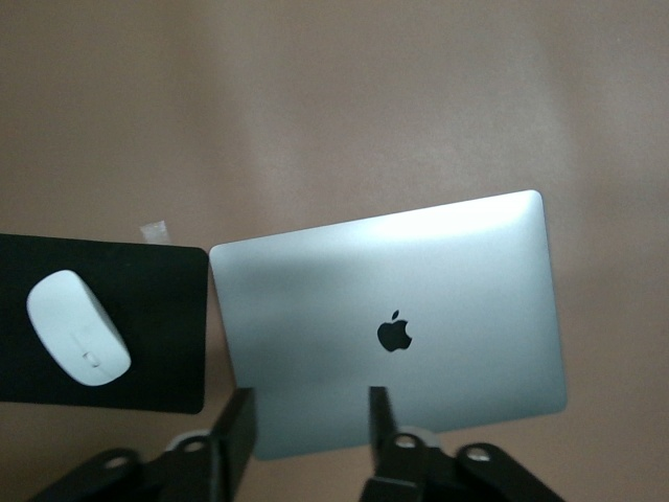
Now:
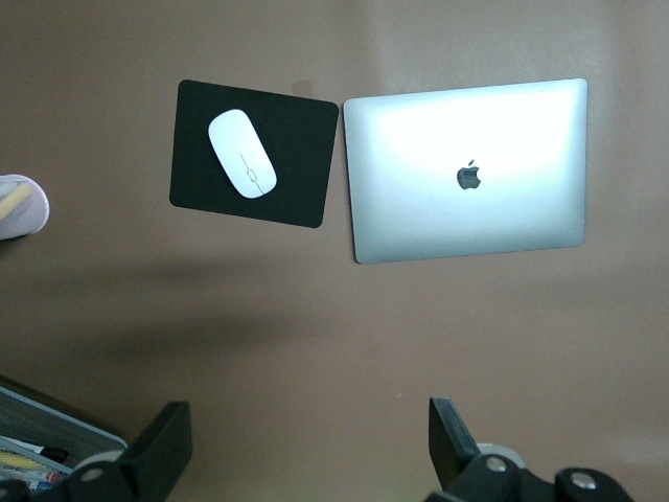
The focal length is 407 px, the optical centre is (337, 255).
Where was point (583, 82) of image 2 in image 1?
[535, 194]
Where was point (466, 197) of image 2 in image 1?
[395, 361]
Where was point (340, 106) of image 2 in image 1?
[208, 253]
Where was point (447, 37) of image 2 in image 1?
[344, 150]
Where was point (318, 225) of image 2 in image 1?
[198, 410]
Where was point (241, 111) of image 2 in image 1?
[73, 272]
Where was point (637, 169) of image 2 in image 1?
[625, 301]
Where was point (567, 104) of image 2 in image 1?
[516, 225]
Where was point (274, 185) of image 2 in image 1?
[128, 367]
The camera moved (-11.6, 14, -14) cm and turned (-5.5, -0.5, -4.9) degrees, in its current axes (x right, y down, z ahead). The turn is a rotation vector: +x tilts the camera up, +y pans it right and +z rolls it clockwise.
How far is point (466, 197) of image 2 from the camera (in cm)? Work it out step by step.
Same point in image 1: (395, 361)
Lens distortion: small
Without the rotation = (395, 361) rotated by (5.5, 0.5, 4.9) degrees = (390, 325)
Disparity in y = 325 - 197 = 128 px
Pixels from centre = 325 - 255 = 70 px
Depth = (focal length × move down - pixels from centre × move ahead) / disparity = (407 × 14 - 70 × (-14)) / 128 = (5698 - (-980)) / 128 = 6678 / 128 = 52.2 cm
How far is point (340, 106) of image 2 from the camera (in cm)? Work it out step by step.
Same point in image 1: (208, 253)
Lens distortion: small
Without the rotation = (208, 253) rotated by (5.5, 0.5, 4.9) degrees = (213, 203)
Disparity in x = 213 - 340 = -127 px
Pixels from centre = 213 - 337 = -124 px
Depth = (focal length × move right - pixels from centre × move ahead) / disparity = (407 × (-11.6) - (-124) × (-14)) / (-127) = (-4721.2 - 1736) / (-127) = -6457.2 / (-127) = 50.8 cm
